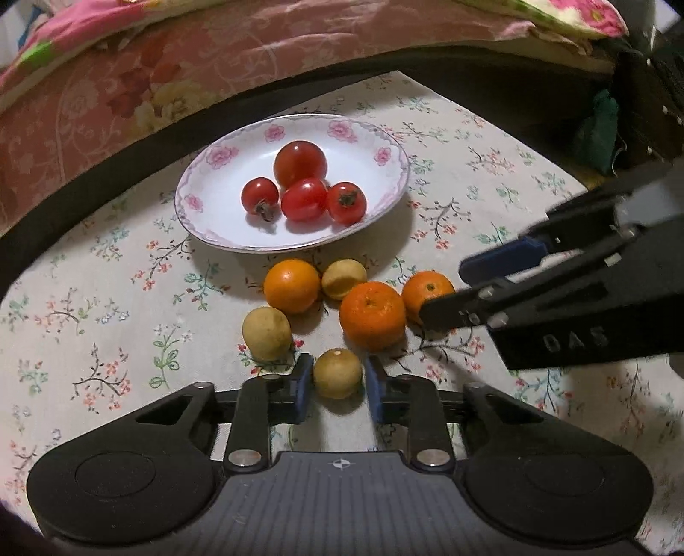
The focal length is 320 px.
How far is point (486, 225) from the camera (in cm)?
23.3
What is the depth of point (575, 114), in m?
0.721
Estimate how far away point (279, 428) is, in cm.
15.3
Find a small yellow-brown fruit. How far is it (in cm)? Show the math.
Pixel: (337, 373)
Endpoints: (336, 348), (340, 399)
Size in pixels = sqrt((340 - 336)^2 + (399 - 348)^2) = 51 px
Real size: about 2.5 cm
Depth = focal length * real size / size in pixels = 320 * 2.5 / 51 = 15.7 cm
